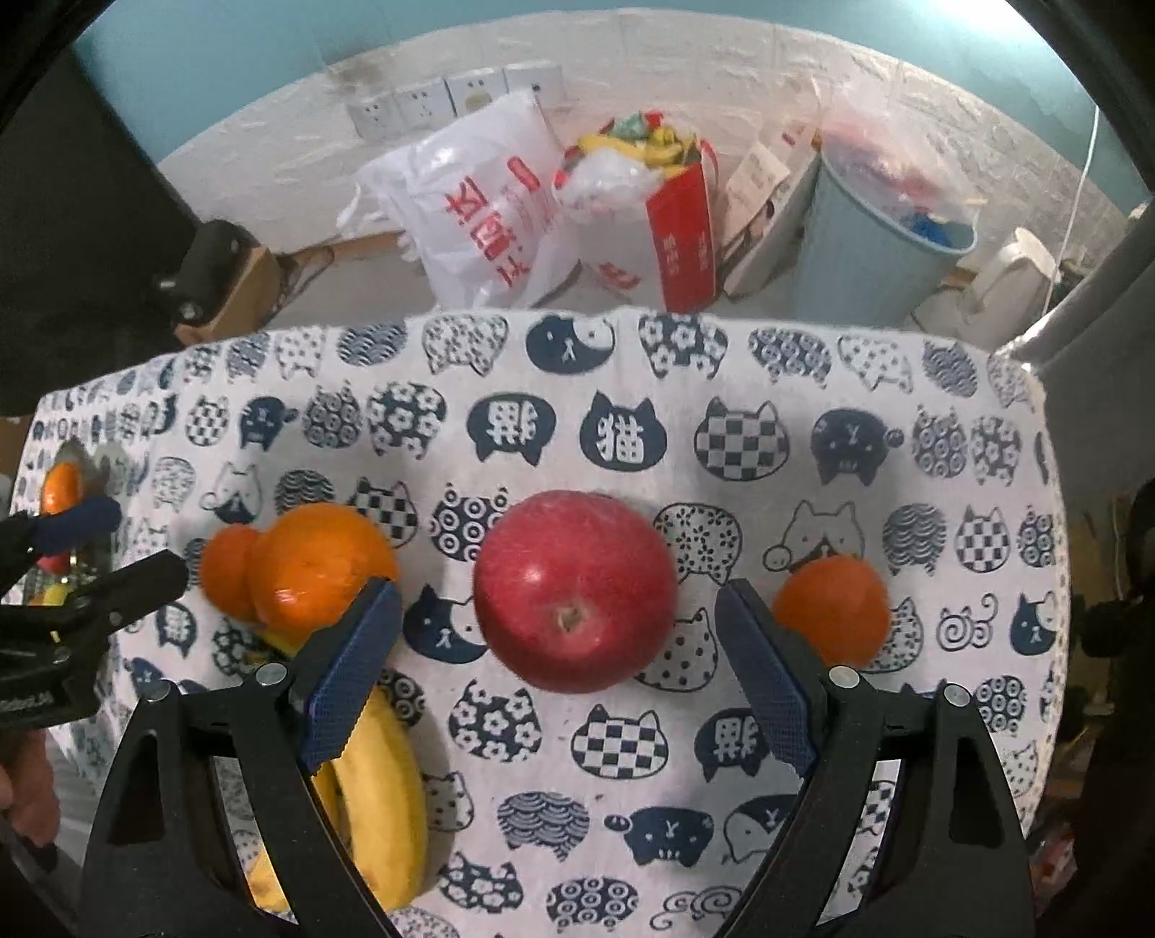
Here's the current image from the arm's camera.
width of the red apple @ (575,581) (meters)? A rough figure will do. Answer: 0.06
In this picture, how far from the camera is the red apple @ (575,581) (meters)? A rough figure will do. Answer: 0.12
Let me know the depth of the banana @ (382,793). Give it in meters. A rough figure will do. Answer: 0.13
